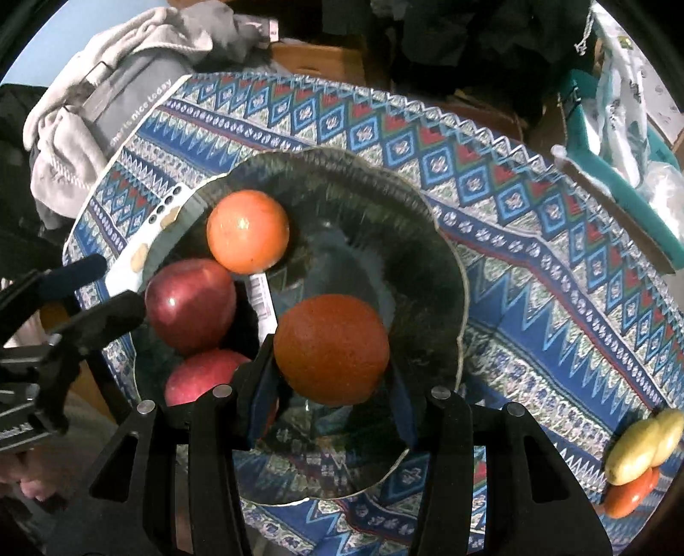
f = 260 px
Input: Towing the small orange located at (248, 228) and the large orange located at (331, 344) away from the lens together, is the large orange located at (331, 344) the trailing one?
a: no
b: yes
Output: b
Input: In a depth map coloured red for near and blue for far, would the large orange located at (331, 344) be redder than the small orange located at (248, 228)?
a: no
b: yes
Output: b
